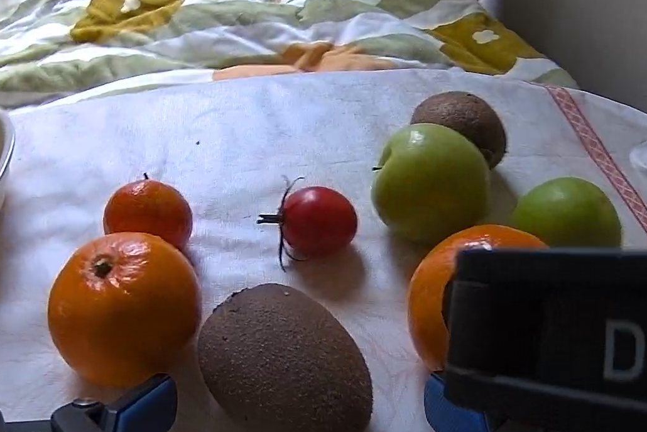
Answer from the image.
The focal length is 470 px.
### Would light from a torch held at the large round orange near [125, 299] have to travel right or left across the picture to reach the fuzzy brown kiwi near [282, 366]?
right

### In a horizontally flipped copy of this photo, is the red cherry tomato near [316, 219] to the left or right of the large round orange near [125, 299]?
left

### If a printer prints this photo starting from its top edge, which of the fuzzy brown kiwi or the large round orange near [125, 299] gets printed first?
the large round orange

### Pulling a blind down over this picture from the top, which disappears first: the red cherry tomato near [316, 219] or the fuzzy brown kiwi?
the red cherry tomato

